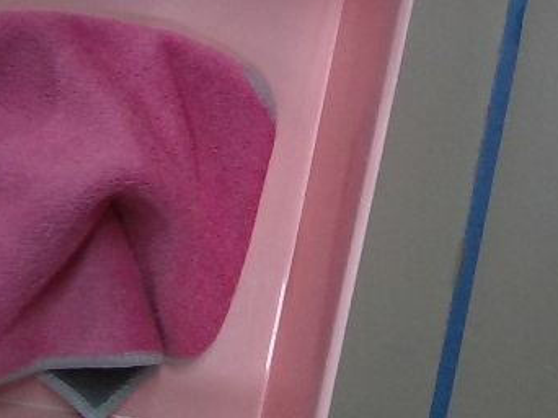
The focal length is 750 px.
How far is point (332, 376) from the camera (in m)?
0.306
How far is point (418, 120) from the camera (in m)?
0.401
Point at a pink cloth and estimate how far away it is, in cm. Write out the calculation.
Position in the image: (85, 170)
Opposite edges: (70, 15), (116, 365)
Span in pixels = sqrt((116 - 70)**2 + (365 - 15)**2) = 353 px
Real span ~ 17.2 cm
Distance = focal length * real span / span in pixels = 750 * 17.2 / 353 = 36.5 cm
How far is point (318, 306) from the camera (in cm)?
33.7
